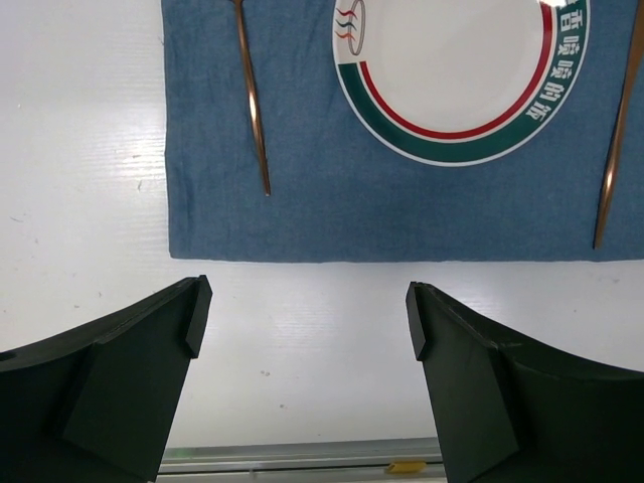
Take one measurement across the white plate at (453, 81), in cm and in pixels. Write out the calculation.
Actual span ≈ 18.7 cm
Edges: (341, 83), (574, 83)
Span in pixels = 574 - 341 = 233 px
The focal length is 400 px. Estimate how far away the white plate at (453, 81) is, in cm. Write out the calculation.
Depth = focal length · actual span / span in pixels = 400 · 18.7 / 233 = 32.1 cm
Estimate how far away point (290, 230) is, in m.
0.355
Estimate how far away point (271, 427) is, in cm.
40.7
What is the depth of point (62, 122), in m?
0.334
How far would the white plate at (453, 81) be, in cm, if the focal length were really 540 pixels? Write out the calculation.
Depth = focal length · actual span / span in pixels = 540 · 18.7 / 233 = 43.3 cm
